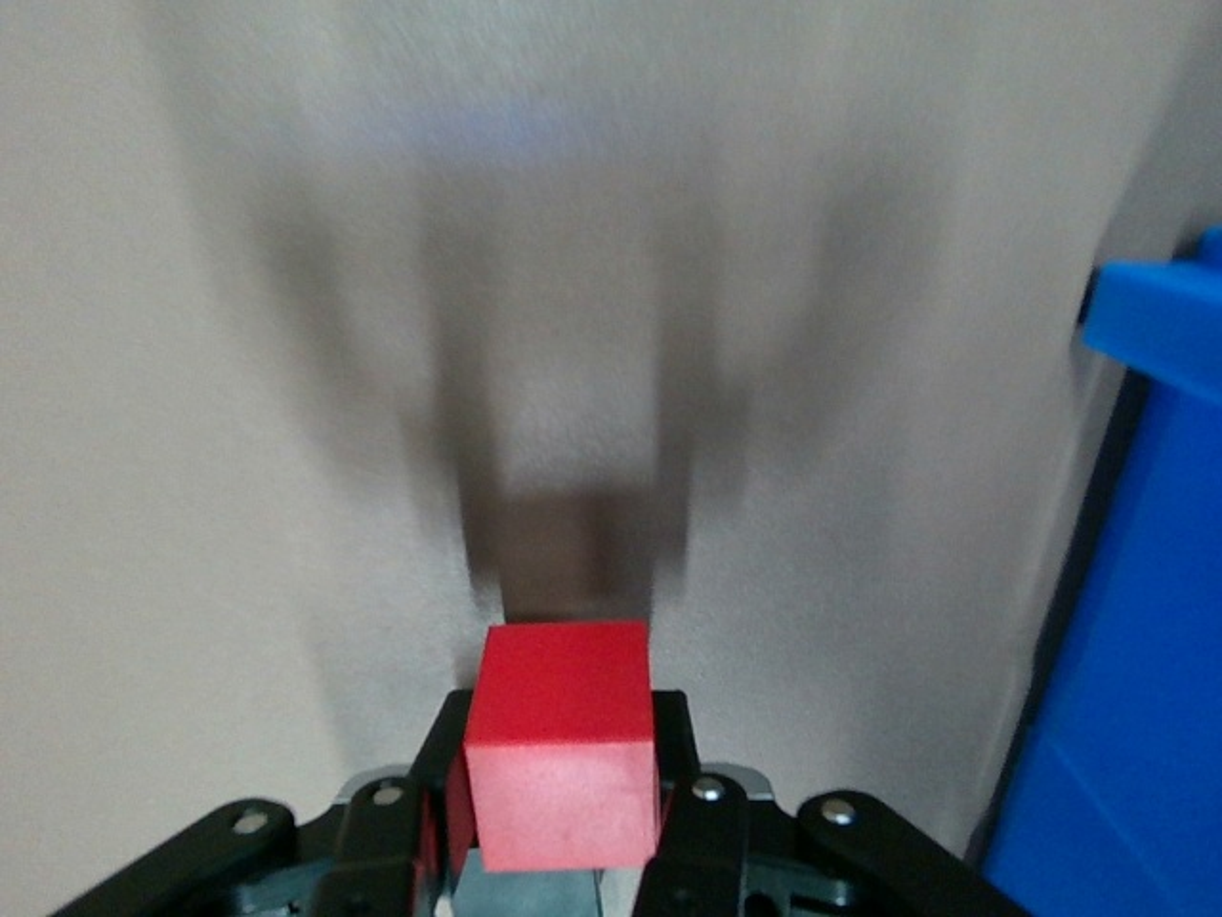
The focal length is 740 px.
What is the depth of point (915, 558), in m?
0.176
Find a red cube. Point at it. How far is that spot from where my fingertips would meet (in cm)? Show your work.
Where the fingertips would meet: pixel (566, 730), depth ≈ 16.4 cm
Red cube: pixel (564, 746), depth ≈ 13.0 cm
Forward = object depth - fingertip depth = 13.0 - 16.4 = -3.4 cm
Right of the fingertips ≈ 0.2 cm
Down from the fingertips ≈ -0.9 cm
Total distance = sqrt(forward^2 + right^2 + down^2) = sqrt((-3.4)^2 + 0.2^2 + (-0.9)^2) = 3.5 cm
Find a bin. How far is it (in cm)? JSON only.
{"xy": [1127, 631], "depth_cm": 16.1}
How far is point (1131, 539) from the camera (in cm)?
16.0
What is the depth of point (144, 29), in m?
0.123
